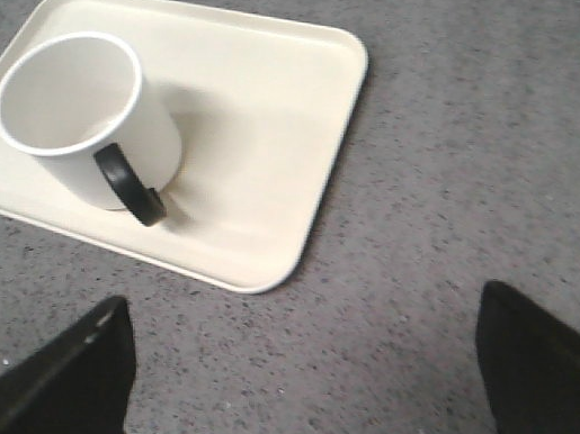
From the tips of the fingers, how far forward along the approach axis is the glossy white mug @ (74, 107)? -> 295 mm in the pointing direction.
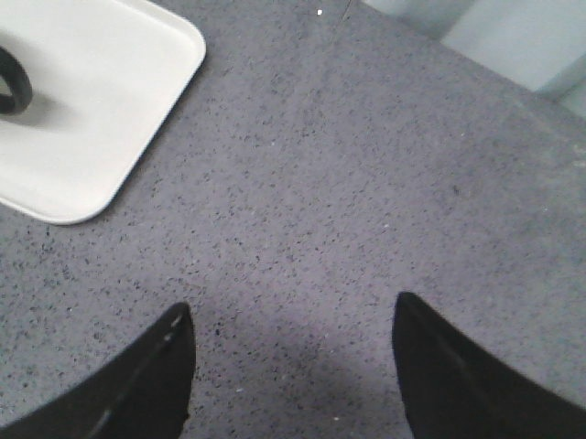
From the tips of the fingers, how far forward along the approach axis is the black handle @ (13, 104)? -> 213 mm in the pointing direction.
